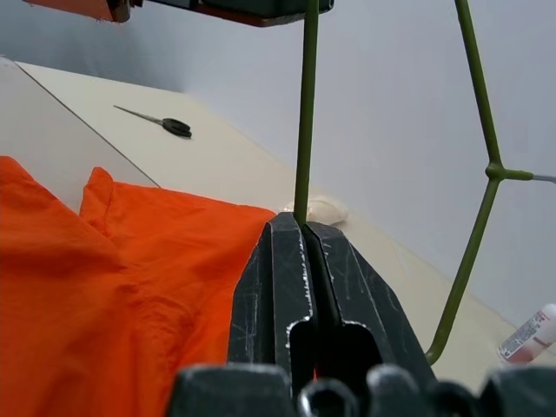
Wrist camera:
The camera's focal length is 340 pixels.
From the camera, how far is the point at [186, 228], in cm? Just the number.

35.2

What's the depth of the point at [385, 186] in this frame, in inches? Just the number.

25.4

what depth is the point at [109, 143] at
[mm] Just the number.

488

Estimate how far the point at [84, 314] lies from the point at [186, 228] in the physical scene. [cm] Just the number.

14.8

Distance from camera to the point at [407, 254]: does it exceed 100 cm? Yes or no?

No.

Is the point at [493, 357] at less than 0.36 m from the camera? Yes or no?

No.

